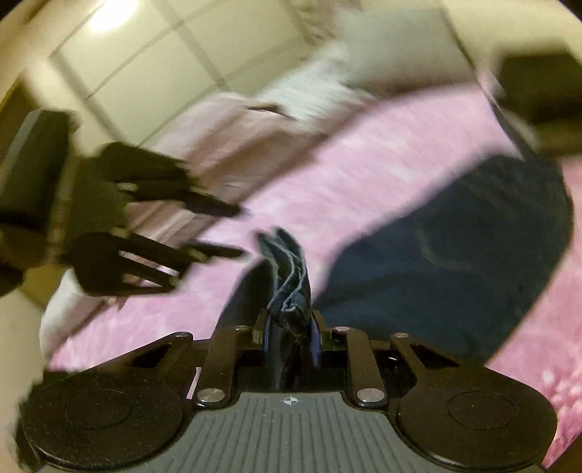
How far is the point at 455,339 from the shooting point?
0.214m

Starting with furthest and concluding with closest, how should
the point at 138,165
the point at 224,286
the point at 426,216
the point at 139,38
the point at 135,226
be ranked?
1. the point at 139,38
2. the point at 135,226
3. the point at 224,286
4. the point at 426,216
5. the point at 138,165

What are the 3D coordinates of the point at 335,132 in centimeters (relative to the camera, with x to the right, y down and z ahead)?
(12.6, -29.6, 65.7)

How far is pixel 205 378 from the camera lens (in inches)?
2.44

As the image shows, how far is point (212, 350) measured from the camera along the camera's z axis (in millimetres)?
76

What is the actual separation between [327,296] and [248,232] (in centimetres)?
27.3

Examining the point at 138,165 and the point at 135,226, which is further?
the point at 135,226

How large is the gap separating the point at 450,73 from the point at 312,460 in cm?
77.4

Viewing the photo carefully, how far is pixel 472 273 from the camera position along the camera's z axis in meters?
0.245

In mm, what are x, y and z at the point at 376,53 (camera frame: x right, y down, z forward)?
(238, -514, 558)

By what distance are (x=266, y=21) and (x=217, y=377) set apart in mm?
2051

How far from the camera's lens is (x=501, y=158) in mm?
300

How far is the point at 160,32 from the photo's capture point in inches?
48.21

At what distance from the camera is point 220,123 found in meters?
0.607

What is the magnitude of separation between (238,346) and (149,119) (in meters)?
1.968

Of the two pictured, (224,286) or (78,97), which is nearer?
(224,286)

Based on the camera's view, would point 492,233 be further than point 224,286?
No

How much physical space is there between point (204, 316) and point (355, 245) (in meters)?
0.282

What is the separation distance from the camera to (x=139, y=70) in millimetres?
1330

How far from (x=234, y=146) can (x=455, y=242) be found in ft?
1.746

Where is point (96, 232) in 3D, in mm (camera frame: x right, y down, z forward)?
(-146, -11, 171)

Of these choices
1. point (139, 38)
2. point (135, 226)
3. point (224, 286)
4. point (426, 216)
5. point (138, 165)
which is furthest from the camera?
point (139, 38)

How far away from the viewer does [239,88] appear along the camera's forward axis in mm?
1620
